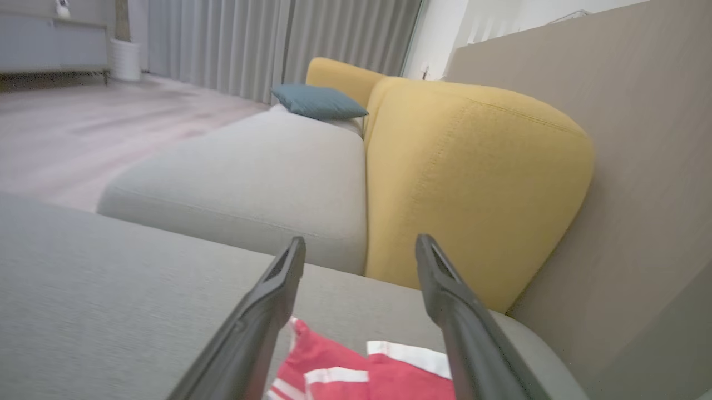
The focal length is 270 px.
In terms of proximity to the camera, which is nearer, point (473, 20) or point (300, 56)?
point (473, 20)

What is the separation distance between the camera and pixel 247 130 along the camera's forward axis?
0.950 metres

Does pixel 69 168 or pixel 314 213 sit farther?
pixel 69 168

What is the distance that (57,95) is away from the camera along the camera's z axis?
6.068 feet

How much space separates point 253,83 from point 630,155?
3778 millimetres

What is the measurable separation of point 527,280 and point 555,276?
0.047 metres

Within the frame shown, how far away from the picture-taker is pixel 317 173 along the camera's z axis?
0.771 metres

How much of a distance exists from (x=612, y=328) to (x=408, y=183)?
14.50 inches

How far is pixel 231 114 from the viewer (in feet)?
8.404

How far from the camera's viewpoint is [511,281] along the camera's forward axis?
52.0cm

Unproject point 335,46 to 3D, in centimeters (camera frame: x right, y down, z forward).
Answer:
(-24.6, -206.5, 318.0)

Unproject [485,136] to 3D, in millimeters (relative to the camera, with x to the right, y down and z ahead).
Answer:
(192, -129, 407)

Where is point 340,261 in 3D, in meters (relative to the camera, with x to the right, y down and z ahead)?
(-0.034, 0.081, 0.572)

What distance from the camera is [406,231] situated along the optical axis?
494 millimetres

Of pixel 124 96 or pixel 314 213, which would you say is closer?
pixel 314 213

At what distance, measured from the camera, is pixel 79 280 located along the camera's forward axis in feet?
0.901

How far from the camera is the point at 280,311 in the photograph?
8.1 centimetres

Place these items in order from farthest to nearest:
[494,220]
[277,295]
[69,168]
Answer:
[69,168] → [494,220] → [277,295]

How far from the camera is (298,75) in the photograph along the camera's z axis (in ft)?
10.922

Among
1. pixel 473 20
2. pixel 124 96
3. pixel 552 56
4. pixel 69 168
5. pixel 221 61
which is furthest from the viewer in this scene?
pixel 221 61

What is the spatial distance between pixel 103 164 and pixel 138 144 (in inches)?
12.75

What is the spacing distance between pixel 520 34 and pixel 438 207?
0.779m

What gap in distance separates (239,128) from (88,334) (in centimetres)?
87.2
